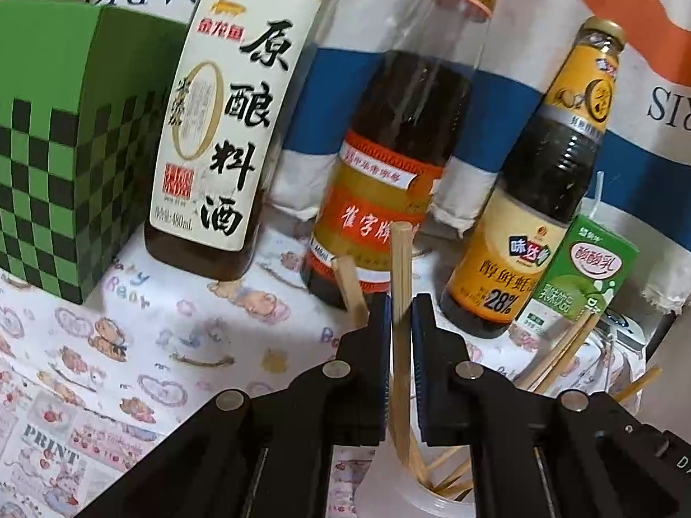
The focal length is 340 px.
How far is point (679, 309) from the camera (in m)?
0.223
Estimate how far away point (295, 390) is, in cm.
7.2
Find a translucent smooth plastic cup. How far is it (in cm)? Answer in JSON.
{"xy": [393, 505], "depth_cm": 15.7}
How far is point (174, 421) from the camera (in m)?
0.175
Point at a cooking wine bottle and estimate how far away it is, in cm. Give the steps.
Position in the image: (399, 141)
Edge pixels: (364, 92), (458, 132)
Size in the image = √((458 − 364)² + (132 − 92)²) = 102 px
Actual size ≈ 5.6 cm
Depth = focal length × actual size ÷ size in the image = 340 × 5.6 ÷ 102 = 18.7 cm
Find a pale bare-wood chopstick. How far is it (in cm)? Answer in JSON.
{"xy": [654, 372], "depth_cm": 16.0}
